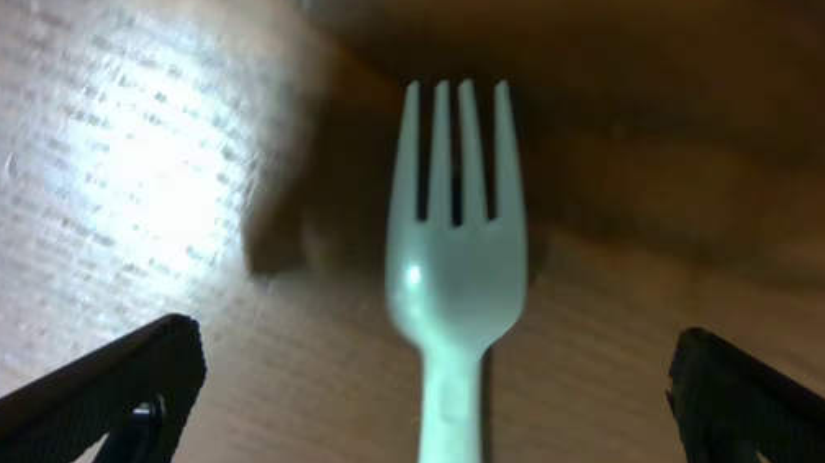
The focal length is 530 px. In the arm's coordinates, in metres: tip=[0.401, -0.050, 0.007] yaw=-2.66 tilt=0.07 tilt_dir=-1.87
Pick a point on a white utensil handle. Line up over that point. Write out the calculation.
White utensil handle: pixel (449, 439)
Going straight down, the gripper lands at: (429, 339)
Gap right in the picture ≈ 0.006 m
Gap up in the picture ≈ -0.037 m
Picture right, in the arm's axes = (cos(yaw), sin(yaw)) = (cos(-2.66), sin(-2.66)) = (-0.886, -0.463)
Picture up, in the arm's axes = (-sin(yaw), cos(yaw)) = (0.463, -0.886)
Move = gap right * picture right + gap up * picture up = 0.006 * (-0.886, -0.463) + (-0.037) * (0.463, -0.886) = (-0.022, 0.030) m
Goal = tip + move = (0.401, -0.050) + (-0.022, 0.030) = (0.379, -0.020) m
Length of the move = sqrt((-0.022)^2 + 0.030^2) = 0.037 m
Lined up before the move (within 0.02 m)? 0.037 >= 0.02, so no
